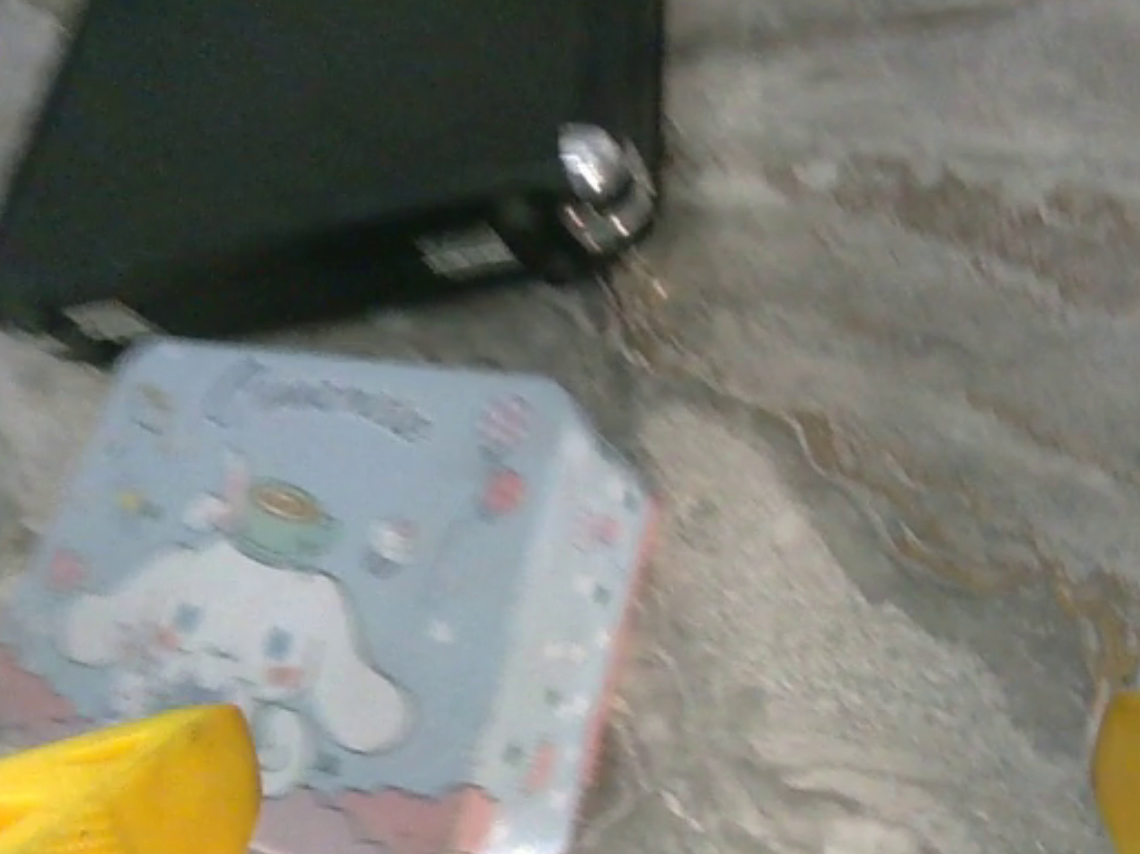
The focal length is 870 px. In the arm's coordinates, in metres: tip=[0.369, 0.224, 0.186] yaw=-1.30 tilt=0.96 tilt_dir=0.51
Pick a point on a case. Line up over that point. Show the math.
Case: pixel (385, 559)
Spot straight below the gripper: (879, 814)
Error right in the picture ≈ -0.109 m
Error up in the picture ≈ 0.061 m
Picture right, in the arm's axes = (cos(yaw), sin(yaw)) = (cos(-1.30), sin(-1.30)) = (0.267, -0.964)
Picture up, in the arm's axes = (-sin(yaw), cos(yaw)) = (0.964, 0.267)
Move = error right × picture right + error up × picture up = -0.109 × (0.267, -0.964) + 0.061 × (0.964, 0.267) = (0.030, 0.121) m
Target = tip + move = (0.369, 0.224) + (0.030, 0.121) = (0.399, 0.345) m
Distance to move = √(0.030² + 0.121²) = 0.125 m
Lined up before moving (within 0.02 m)? 0.125 ≥ 0.02, so no
